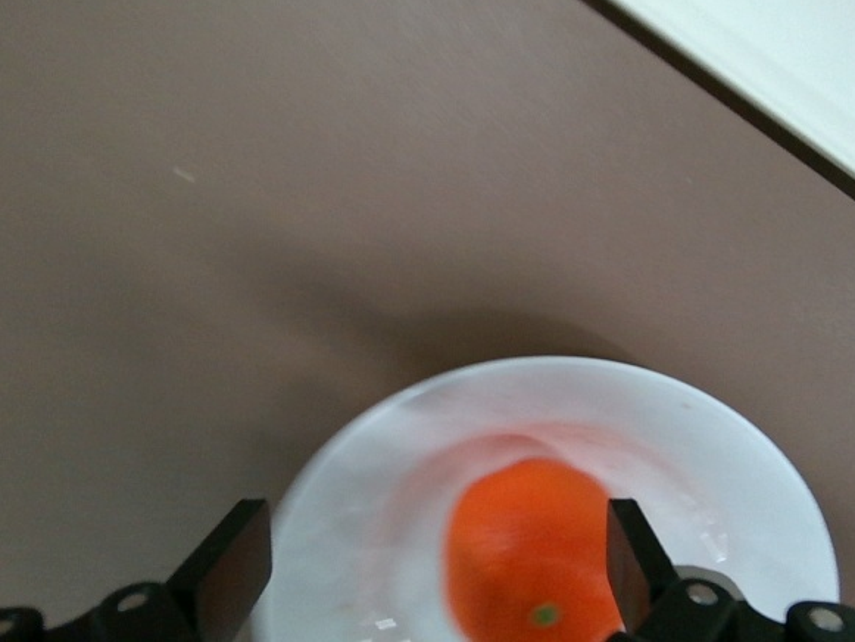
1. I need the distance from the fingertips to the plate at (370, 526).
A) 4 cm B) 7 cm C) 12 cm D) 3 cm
B
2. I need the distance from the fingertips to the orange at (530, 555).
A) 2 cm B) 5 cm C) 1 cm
B
